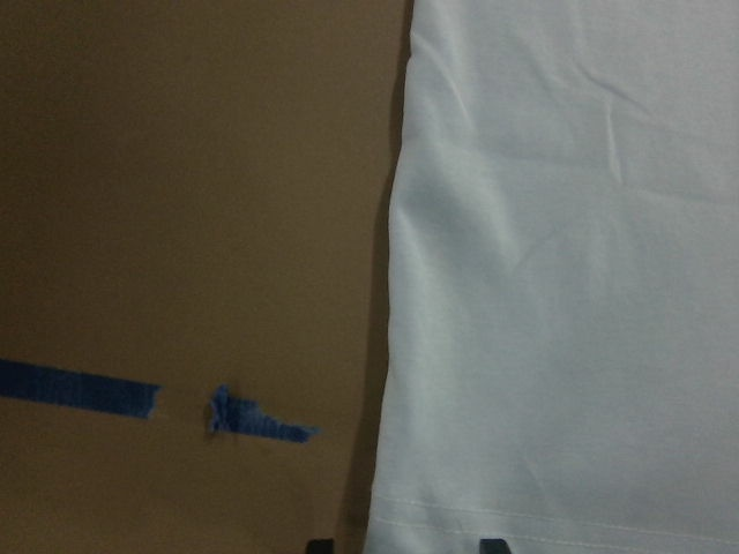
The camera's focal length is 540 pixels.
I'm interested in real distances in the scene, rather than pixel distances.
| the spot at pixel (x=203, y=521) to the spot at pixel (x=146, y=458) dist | 2.5 cm |
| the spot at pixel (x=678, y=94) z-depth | 20.4 cm |
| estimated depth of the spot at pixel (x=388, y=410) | 17.1 cm |
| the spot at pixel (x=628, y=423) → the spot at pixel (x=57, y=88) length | 21.6 cm |
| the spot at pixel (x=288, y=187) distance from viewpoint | 17.5 cm |
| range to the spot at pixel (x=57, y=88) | 16.6 cm |
